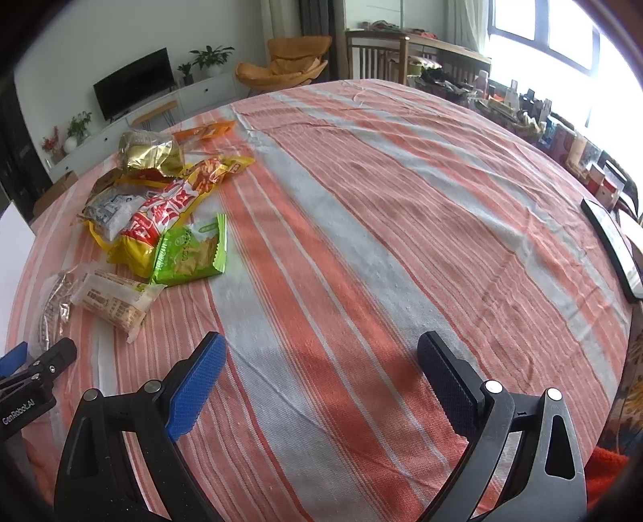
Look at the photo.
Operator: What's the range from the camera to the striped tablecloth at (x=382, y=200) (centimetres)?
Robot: The striped tablecloth at (x=382, y=200) sits 18 centimetres from the camera.
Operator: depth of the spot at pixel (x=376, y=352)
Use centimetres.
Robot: The spot at pixel (x=376, y=352) appears at a camera distance of 11 centimetres.
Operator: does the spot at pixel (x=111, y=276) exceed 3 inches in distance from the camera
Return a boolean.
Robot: True
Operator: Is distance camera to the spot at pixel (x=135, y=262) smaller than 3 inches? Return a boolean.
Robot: False
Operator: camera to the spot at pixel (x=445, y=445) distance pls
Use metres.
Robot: The spot at pixel (x=445, y=445) appears at a camera distance of 0.08 metres.
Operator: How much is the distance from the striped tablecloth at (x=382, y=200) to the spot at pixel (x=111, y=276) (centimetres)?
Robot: The direct distance between the striped tablecloth at (x=382, y=200) and the spot at pixel (x=111, y=276) works out to 21 centimetres.
